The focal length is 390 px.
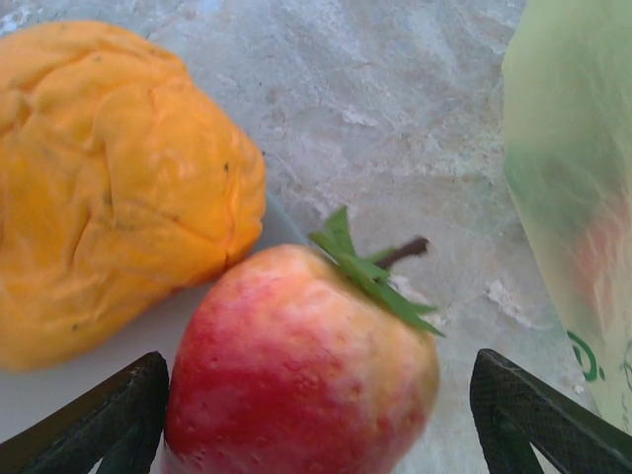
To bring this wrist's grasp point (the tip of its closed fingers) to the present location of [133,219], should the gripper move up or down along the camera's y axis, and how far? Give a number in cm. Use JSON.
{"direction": "up", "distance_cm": 3.7}

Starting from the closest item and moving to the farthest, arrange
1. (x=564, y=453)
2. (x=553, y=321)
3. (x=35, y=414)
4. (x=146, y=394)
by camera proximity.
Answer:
1. (x=564, y=453)
2. (x=146, y=394)
3. (x=35, y=414)
4. (x=553, y=321)

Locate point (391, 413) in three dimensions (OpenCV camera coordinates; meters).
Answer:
(0.016, 0.036, 0.080)

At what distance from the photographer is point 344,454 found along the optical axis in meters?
0.07

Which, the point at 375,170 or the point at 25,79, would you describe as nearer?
the point at 25,79

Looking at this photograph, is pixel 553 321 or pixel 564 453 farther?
pixel 553 321

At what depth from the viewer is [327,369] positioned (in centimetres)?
7.6

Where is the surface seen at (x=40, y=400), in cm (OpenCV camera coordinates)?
(-7.9, 4.7, 11.0)

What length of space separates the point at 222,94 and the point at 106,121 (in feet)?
0.29

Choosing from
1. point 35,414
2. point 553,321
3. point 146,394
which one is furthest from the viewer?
point 553,321

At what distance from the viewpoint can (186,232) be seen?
79 millimetres

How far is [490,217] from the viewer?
0.15 metres

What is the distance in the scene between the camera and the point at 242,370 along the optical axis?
2.98 inches

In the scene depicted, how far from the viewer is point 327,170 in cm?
14.8

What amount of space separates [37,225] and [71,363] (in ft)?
0.19

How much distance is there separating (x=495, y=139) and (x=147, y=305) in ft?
0.49

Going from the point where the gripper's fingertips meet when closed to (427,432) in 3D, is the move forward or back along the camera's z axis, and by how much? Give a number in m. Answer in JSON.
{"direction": "forward", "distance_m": 0.031}

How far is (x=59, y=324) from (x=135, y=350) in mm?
38

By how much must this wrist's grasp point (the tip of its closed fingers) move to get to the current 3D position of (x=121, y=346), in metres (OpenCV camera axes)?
(-0.061, 0.000, 0.023)

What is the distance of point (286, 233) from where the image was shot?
0.448ft

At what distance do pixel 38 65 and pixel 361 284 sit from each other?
0.258 feet

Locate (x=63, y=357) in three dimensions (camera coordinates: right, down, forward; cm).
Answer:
(-6.0, 2.8, 9.1)

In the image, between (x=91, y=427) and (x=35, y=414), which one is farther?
(x=35, y=414)

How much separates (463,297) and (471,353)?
0.77 inches

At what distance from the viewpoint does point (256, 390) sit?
0.245 ft

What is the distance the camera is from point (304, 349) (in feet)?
0.25

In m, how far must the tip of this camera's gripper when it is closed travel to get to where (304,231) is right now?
0.06
